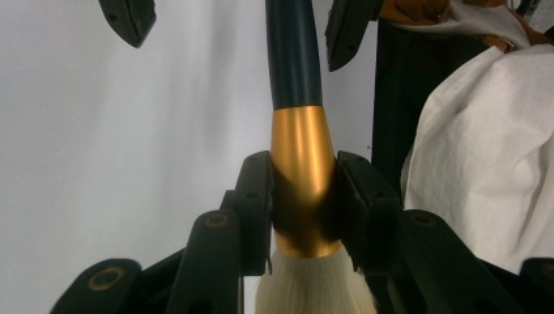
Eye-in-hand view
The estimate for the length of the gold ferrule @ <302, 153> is 4.2 centimeters.
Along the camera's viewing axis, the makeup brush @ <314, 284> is 7.8 centimeters out.
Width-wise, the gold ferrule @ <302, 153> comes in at 1.6 centimeters.
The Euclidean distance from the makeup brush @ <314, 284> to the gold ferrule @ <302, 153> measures 3.6 centimeters.
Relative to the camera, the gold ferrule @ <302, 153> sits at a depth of 7.9 centimeters.
